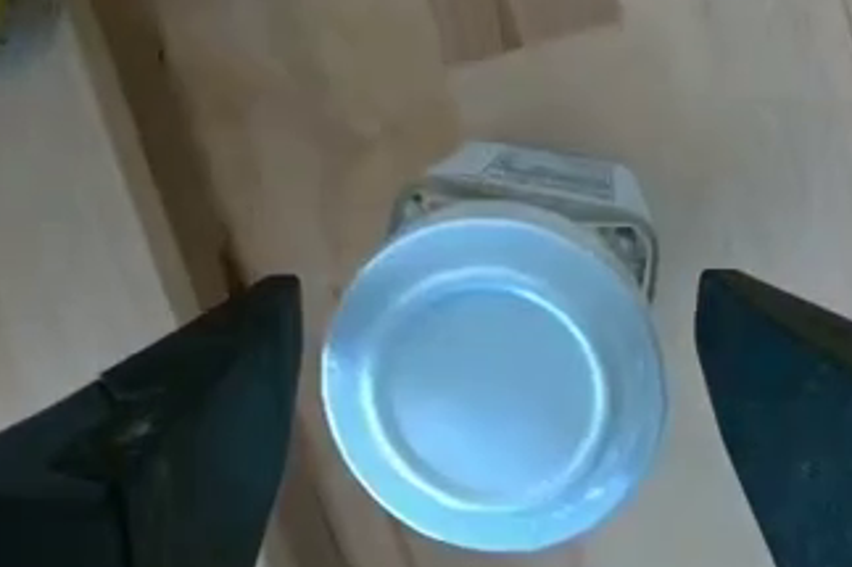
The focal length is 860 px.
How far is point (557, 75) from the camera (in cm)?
20.8
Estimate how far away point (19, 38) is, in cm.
17.6
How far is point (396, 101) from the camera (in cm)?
21.6
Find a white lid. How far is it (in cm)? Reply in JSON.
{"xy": [491, 378], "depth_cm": 10.6}
